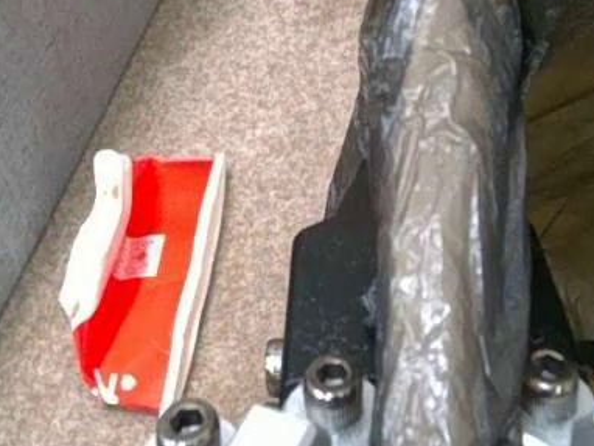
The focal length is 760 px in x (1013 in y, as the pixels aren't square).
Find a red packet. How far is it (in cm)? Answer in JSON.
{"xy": [134, 294], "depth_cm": 53.4}
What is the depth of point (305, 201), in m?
0.581
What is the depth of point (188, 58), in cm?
67.4
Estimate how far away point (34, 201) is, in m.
0.576
